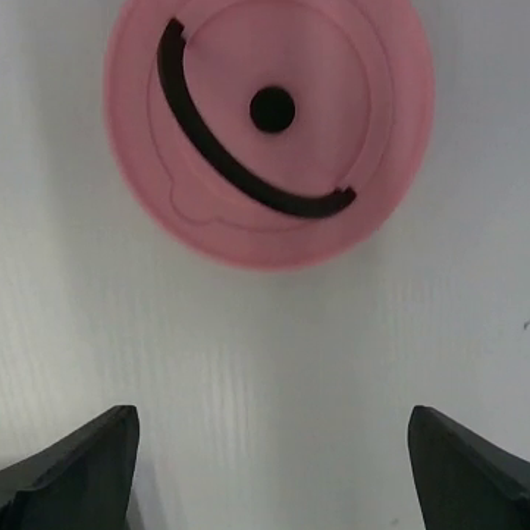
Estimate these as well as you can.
If the gripper moved straight forward, would it pass the pink round lid at a distance of more than 1 cm?
1. No
2. Yes
Answer: 2.
Does the thin black handle need to move down or up in the image so that it reaches the pink round lid?
1. down
2. up
Answer: 2.
To back the gripper away from the thin black handle along the image's horizontal axis, should it move left or right?
1. right
2. left
Answer: 2.
Picture the gripper moving 7 cm forward the way it points: would its fingertips end up past the pink round lid?
1. No
2. Yes
Answer: 1.
